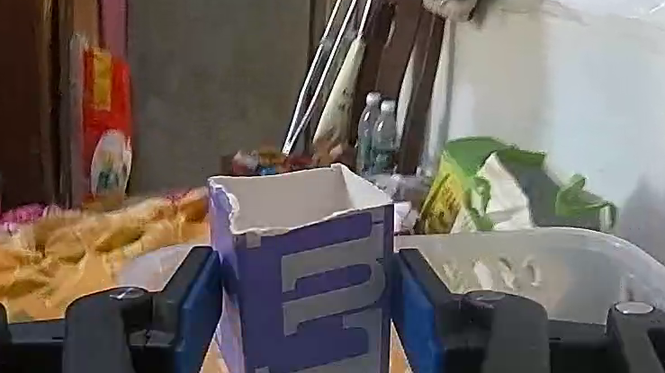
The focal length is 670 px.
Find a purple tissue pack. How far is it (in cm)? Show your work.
Location: (301, 243)
Edge pixels: (225, 297), (388, 285)
Span in pixels = √((388 − 225)² + (297 − 285)²) = 163 px
Physical span ≈ 3.6 cm
Depth = focal length × physical span / span in pixels = 670 × 3.6 / 163 = 14.8 cm
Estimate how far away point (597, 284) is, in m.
0.363
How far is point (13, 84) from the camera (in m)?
2.236
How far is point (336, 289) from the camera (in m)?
0.140
